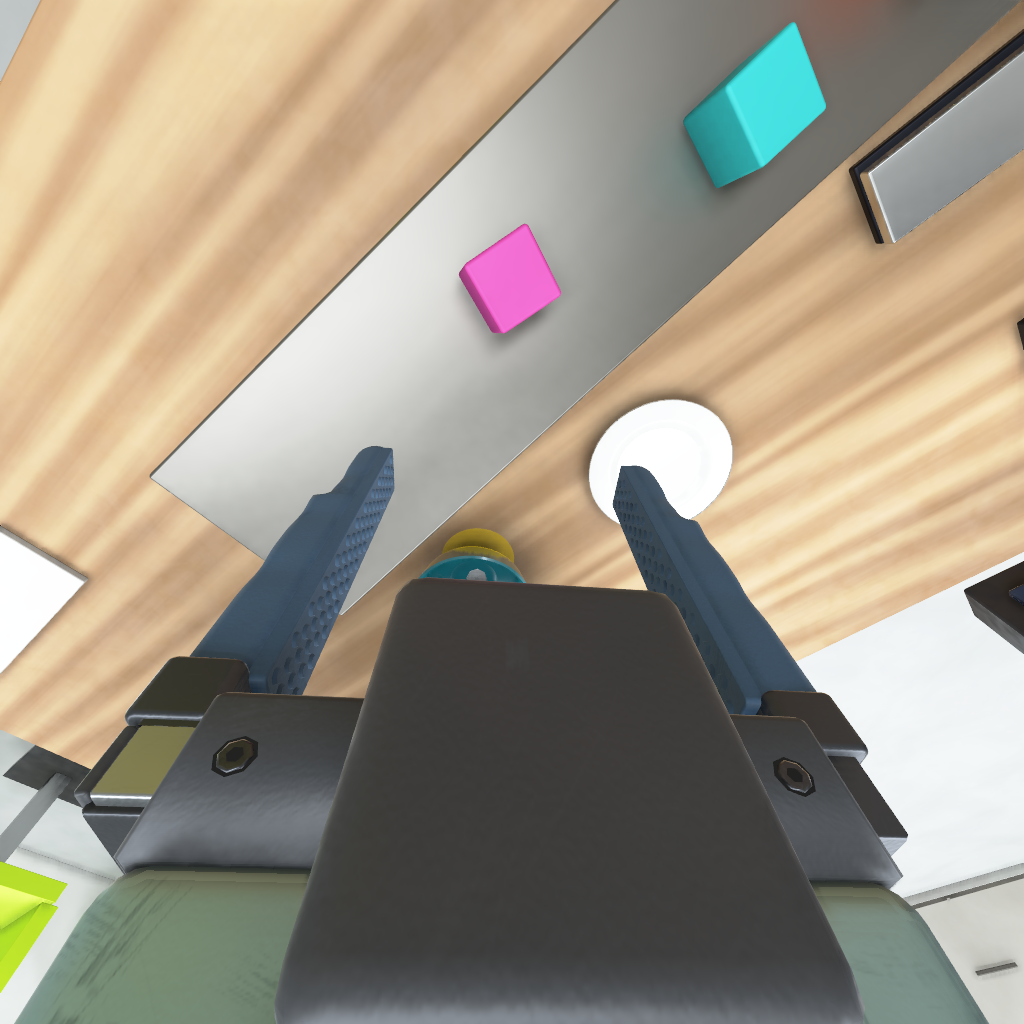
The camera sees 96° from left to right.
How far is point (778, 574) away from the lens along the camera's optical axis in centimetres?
50.2

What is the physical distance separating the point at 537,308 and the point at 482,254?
0.03 metres

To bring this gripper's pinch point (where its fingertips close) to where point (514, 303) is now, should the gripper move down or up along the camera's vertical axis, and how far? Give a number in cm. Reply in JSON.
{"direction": "up", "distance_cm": 8.4}

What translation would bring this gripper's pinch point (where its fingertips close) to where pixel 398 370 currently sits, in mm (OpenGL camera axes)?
(-59, 63, -77)

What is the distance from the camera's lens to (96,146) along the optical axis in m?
0.31

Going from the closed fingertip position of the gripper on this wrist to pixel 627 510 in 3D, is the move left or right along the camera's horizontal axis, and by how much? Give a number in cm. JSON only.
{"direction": "right", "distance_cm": 4.1}

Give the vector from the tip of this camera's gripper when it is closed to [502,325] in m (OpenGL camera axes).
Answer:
(-0.002, 0.075, -0.047)

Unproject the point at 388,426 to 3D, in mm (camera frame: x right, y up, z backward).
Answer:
(-68, 47, -255)

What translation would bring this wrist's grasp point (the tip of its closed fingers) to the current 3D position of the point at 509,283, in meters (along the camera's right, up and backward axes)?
(0.001, 0.091, -0.041)

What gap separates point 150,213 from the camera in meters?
0.33

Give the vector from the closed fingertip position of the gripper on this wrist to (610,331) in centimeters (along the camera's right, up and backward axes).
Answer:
(5.7, 8.9, -9.1)

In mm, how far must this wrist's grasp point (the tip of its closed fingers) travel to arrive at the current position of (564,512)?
295

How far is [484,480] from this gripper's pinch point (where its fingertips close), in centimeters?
11.0

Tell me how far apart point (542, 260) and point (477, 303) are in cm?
3.9

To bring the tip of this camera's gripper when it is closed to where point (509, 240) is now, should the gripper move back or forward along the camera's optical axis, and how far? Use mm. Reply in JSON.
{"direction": "forward", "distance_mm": 35}

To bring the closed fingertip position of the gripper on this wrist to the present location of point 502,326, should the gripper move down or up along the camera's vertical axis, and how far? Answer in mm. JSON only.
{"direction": "up", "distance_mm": 74}

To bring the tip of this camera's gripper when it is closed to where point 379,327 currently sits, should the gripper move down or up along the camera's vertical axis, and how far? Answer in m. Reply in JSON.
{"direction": "up", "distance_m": 0.082}

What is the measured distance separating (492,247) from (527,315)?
0.03 metres

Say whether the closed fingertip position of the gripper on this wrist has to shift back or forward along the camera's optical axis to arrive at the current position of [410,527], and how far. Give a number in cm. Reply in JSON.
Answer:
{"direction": "forward", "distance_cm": 11.1}

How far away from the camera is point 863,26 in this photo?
22.9 centimetres
